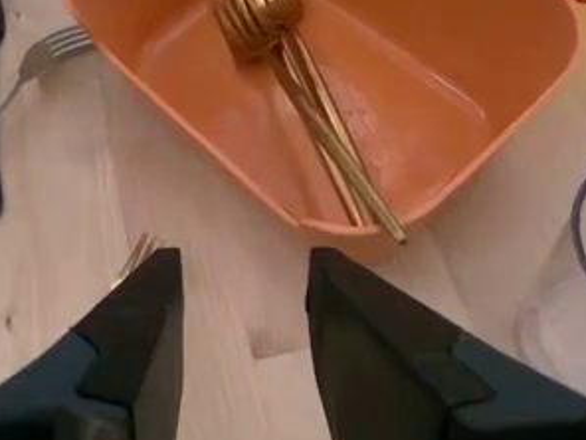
Input: What's the 3D distance point (74, 268) to point (139, 405)? Tell me briefly.
Output: approx 26.2 cm
Input: does point (359, 189) sit closer to the lens than point (410, 219) does
Output: No.
Input: the depth at point (74, 268)? Tell me briefly.
Output: About 30.6 cm.
